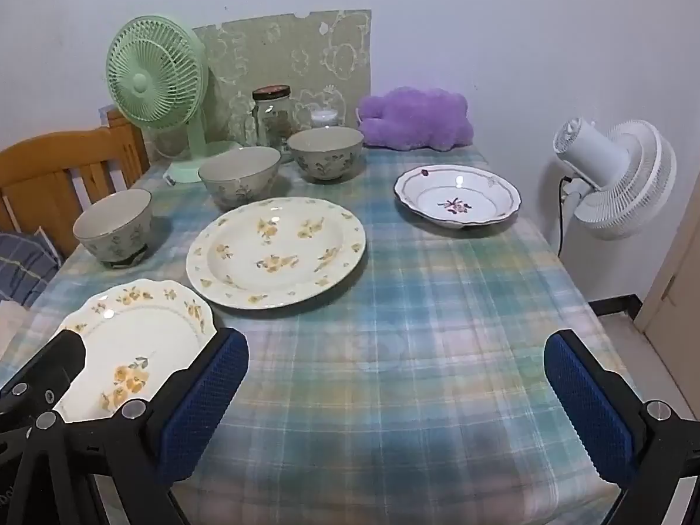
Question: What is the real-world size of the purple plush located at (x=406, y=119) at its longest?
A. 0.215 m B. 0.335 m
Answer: A.

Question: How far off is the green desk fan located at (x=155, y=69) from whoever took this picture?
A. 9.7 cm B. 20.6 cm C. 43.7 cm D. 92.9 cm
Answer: C.

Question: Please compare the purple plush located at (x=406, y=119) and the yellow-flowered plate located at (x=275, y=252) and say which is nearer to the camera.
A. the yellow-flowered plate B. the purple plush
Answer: A.

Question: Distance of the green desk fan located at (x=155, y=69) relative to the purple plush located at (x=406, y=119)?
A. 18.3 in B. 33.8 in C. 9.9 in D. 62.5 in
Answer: A.

